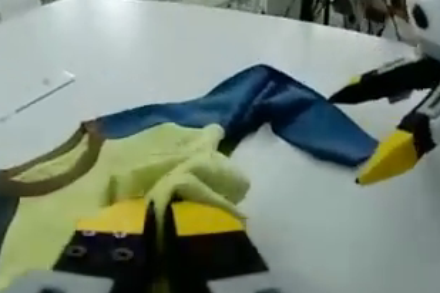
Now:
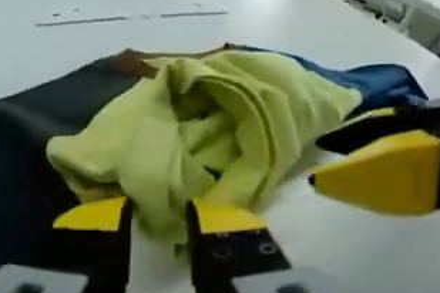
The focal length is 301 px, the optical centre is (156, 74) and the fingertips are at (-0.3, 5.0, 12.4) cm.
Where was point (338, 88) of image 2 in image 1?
[200, 132]
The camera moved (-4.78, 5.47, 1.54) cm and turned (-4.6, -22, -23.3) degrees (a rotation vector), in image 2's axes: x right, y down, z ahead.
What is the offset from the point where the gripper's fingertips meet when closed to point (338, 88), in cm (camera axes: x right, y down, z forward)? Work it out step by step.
Same point in image 1: (200, 132)
Lens distortion: noticeable, but triangulation still works here
Corrected for the turn = (200, 132) rotated by (4.6, 22, 23.3) degrees = (300, 152)
Disparity in y = 152 - 88 = 64 px
Pixels from centre = 152 - 74 = 78 px
Depth = (focal length * move down - pixels from centre * move ahead) / disparity = (301 * 5.47 - 78 * 1.54) / 64 = (1646.47 - 120.12) / 64 = 1526.35 / 64 = 23.8 cm
Right of the camera ~ 16.6 cm
Down from the camera ~ 1.3 cm
Offset = (right, down, depth) - fingertips = (16.6, 1.3, 23.8) - (-0.3, 5.0, 12.4) = (16.9, -3.7, 11.4) cm
Between the fingers? no
